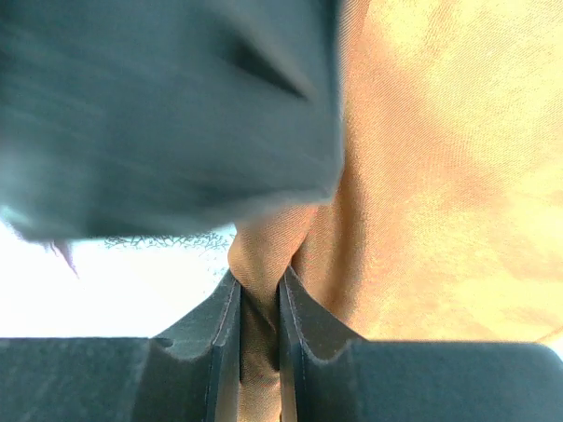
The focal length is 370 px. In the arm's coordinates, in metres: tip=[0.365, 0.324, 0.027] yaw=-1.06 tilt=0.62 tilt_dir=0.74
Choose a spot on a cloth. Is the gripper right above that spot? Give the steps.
Cloth: at (435, 244)
Where the gripper would land: (261, 274)
Offset right in the picture ≈ 0.073 m
Offset up in the picture ≈ 0.008 m
Picture right, in the arm's axes = (cos(yaw), sin(yaw)) = (cos(-1.06), sin(-1.06)) = (0.489, -0.872)
Picture up, in the arm's axes = (-sin(yaw), cos(yaw)) = (0.872, 0.489)
Move = offset right × picture right + offset up × picture up = 0.073 × (0.489, -0.872) + 0.008 × (0.872, 0.489) = (0.043, -0.060) m
New position = tip + move = (0.365, 0.324) + (0.043, -0.060) = (0.408, 0.264) m
Distance to move = √(0.043² + (-0.060)²) = 0.074 m
Lined up (within 0.02 m)? 0.074 ≥ 0.02, so no
